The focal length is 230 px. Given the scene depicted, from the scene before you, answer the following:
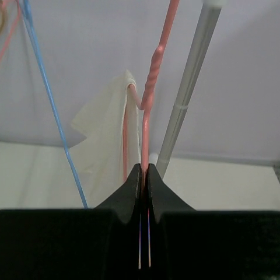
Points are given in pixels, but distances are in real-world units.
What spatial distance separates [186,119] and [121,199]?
1.994ft

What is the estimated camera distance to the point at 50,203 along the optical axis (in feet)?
2.022

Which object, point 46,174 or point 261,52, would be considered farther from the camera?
point 46,174

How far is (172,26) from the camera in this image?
47.0 centimetres

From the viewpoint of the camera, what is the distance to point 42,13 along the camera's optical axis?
45.2cm

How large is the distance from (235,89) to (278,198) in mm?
411

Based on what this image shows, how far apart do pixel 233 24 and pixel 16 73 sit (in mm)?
506

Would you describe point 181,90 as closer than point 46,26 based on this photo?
Yes

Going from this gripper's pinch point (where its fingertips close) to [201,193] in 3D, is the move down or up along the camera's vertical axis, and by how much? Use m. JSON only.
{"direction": "down", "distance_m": 0.148}

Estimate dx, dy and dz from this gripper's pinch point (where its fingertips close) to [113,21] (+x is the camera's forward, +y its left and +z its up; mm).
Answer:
(314, 55, 259)

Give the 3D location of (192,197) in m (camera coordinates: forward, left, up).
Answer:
(0.693, -0.162, -0.175)

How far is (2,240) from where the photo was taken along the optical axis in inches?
1.28

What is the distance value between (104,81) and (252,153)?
0.583m

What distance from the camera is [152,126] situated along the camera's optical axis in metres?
0.694

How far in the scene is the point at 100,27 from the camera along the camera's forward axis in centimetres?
47.2

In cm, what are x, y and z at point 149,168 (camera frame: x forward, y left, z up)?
(13.4, -0.6, -1.7)

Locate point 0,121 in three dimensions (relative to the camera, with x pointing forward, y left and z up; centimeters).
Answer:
(67.1, 40.4, 5.3)

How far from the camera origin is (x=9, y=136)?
28.29 inches

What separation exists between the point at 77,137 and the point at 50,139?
0.285 ft

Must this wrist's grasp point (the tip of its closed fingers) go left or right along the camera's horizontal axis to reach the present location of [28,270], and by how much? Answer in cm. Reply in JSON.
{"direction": "left", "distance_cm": 1.8}

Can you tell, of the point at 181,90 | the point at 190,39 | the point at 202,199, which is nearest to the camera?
the point at 181,90

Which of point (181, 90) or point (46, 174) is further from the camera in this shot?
point (46, 174)

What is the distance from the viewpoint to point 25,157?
70.1 centimetres

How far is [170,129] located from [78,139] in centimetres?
43.4

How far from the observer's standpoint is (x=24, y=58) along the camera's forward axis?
524 mm

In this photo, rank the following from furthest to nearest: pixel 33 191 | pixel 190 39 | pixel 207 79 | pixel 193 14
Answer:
pixel 33 191, pixel 207 79, pixel 190 39, pixel 193 14

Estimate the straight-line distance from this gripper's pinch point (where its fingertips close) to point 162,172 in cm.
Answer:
32.9
